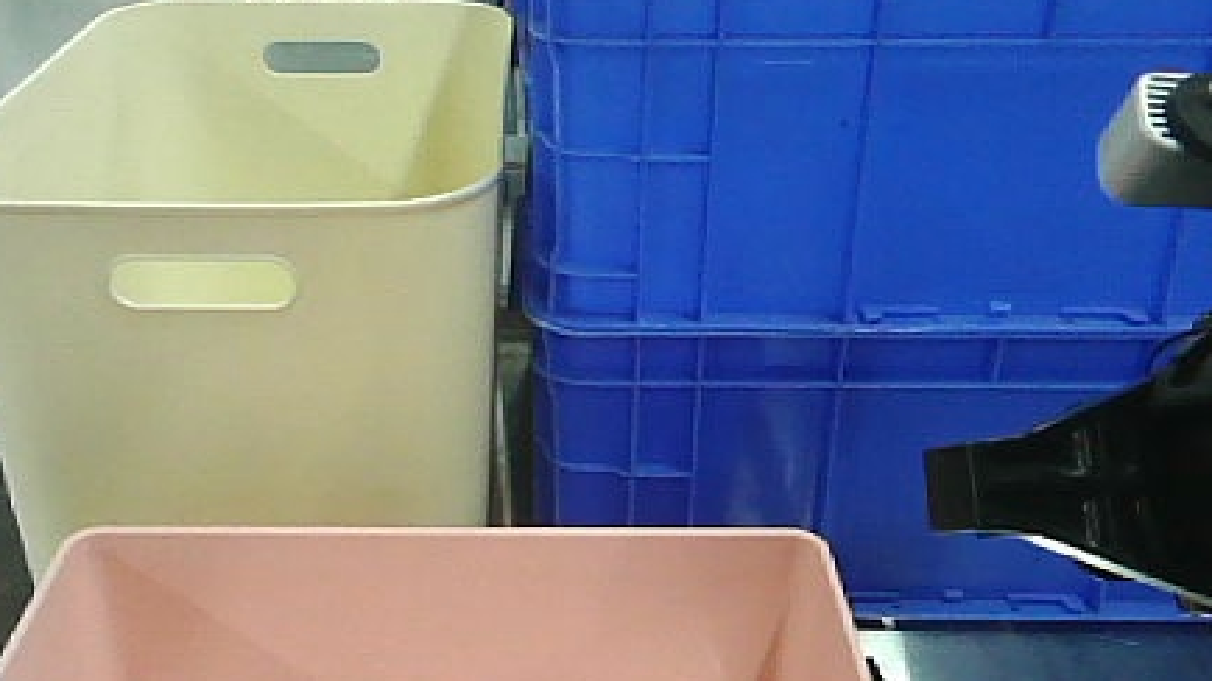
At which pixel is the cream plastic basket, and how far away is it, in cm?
(208, 272), 94.7 cm
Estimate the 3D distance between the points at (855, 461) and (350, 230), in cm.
26.3
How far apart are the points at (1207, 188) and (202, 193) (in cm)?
72.1
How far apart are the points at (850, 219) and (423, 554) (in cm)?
23.3
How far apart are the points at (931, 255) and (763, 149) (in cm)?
9.1
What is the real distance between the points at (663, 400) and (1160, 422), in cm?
32.4
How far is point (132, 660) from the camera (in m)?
0.608
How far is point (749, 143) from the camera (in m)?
0.581
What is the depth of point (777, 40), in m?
0.562
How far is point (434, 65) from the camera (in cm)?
89.8
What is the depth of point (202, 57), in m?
0.895
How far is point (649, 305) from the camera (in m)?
0.614
